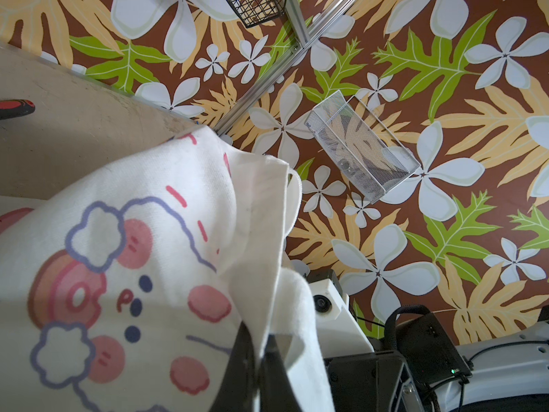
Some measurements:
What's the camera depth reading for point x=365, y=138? 0.678 metres
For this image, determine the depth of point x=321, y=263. 0.751 metres
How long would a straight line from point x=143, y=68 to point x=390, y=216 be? 0.714 metres
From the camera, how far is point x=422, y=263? 0.646 metres
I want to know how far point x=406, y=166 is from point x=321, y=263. 0.355 metres
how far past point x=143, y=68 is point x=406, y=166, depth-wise 0.153 metres
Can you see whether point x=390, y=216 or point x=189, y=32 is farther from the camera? point x=390, y=216
